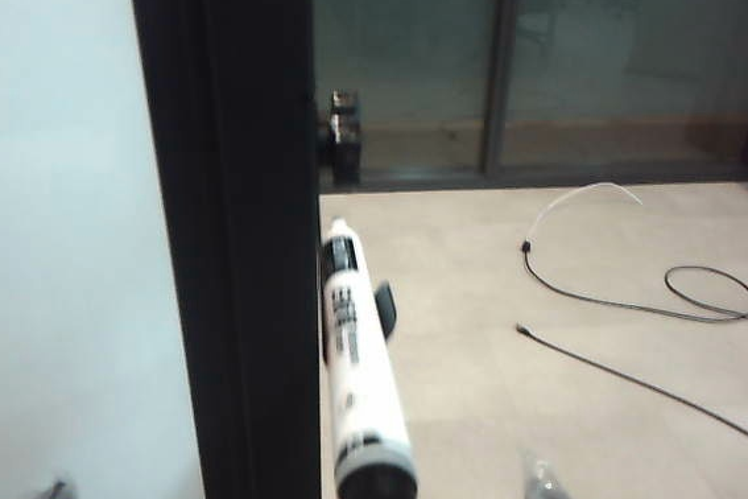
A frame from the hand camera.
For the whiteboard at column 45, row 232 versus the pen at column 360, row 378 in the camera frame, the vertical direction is up.
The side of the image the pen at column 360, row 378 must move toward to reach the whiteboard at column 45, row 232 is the left.
